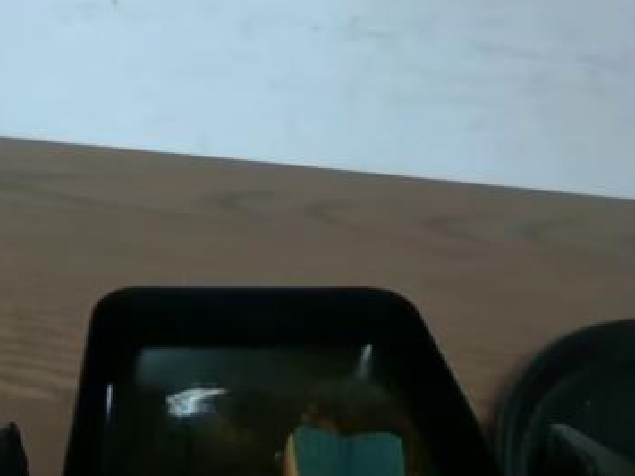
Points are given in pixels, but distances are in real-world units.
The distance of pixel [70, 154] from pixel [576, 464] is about 57.1cm.
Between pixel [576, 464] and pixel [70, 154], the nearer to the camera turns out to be pixel [576, 464].
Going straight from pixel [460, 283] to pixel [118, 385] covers 26.8cm.
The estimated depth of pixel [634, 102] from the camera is 60.5cm.
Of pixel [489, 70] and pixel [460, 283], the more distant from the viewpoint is pixel [489, 70].
